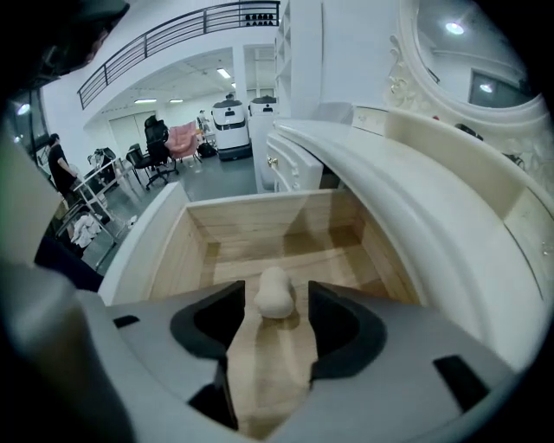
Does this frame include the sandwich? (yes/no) no
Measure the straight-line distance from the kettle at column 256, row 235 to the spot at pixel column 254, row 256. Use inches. not in view
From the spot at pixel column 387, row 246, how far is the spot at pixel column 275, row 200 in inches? 6.3
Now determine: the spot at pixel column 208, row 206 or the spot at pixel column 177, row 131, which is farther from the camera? spot at pixel column 177, row 131
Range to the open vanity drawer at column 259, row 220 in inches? 7.0
